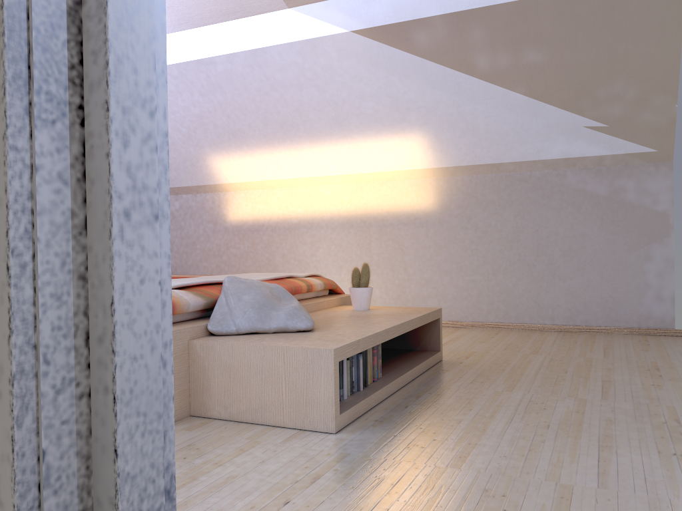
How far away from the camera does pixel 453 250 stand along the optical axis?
484 cm

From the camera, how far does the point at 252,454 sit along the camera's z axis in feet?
6.27

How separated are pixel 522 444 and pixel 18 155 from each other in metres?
1.83

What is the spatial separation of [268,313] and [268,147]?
2.92 meters

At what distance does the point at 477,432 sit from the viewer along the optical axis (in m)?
2.10

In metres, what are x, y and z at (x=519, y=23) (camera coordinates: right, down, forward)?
(1.15, -1.50, 3.81)

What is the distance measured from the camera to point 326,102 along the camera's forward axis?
468 cm

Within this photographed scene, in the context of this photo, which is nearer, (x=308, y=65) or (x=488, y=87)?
(x=488, y=87)

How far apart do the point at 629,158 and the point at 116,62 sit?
14.3ft

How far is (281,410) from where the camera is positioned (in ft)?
7.21

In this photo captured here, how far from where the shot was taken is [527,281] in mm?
4605

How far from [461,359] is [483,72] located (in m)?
2.02

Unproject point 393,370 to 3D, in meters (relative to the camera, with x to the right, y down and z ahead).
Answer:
(0.26, 0.57, 2.92)

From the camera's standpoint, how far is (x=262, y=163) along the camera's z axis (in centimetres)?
535

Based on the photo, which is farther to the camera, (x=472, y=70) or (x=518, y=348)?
(x=472, y=70)

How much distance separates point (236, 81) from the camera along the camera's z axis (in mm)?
4791

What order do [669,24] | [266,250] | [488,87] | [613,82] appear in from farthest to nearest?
[266,250]
[488,87]
[613,82]
[669,24]

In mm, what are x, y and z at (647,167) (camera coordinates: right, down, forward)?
(2206, -635, 4248)

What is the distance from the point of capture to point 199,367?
2351 mm

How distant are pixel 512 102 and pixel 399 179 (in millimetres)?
1174

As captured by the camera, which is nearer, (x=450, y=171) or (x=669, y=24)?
(x=669, y=24)

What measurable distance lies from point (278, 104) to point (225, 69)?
1.63 ft

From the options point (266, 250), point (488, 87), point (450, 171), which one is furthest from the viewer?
point (266, 250)
